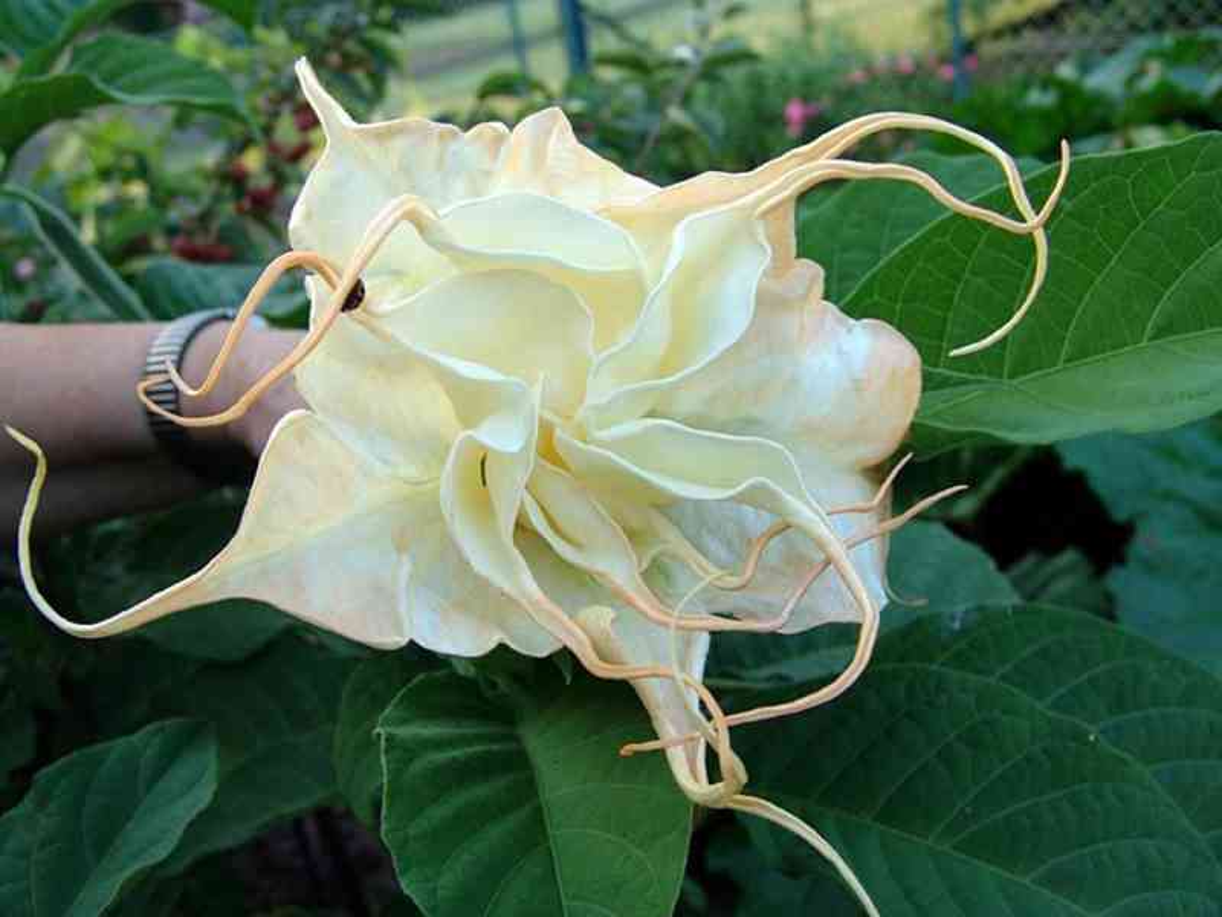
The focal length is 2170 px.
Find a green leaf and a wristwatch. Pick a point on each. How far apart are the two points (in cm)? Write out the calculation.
Green leaf: pixel (911, 580), depth ≈ 95.1 cm
Wristwatch: pixel (173, 402), depth ≈ 92.7 cm
Offset across the image ≈ 32.8 cm
Depth offset = 95.1 - 92.7 = 2.4 cm
Straight-line distance = sqrt(offset across the image^2 + depth offset^2) = sqrt(32.8^2 + 2.4^2) = 32.9 cm
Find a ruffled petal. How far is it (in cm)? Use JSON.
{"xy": [344, 558], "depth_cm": 67.0}
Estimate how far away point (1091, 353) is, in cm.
76.2
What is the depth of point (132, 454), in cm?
94.1
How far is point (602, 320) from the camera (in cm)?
68.9
